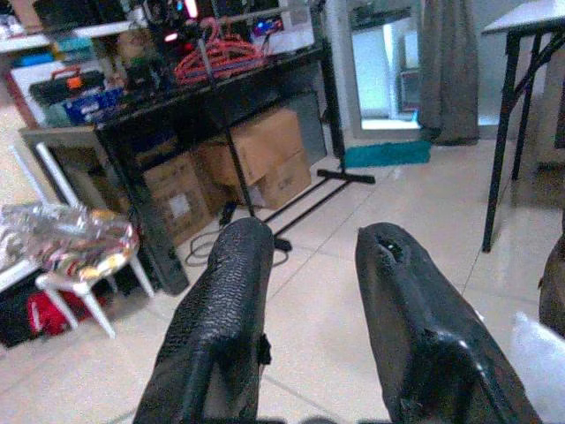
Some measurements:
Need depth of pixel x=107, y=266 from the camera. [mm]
I'd say 1095 millimetres.
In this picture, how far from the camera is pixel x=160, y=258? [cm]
Looks like 125.5 centimetres.
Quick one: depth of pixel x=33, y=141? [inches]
51.6 inches, roughly.
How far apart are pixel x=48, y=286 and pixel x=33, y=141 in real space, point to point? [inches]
roughly 21.7 inches
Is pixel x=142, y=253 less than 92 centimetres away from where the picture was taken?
No.
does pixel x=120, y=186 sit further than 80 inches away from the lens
No.
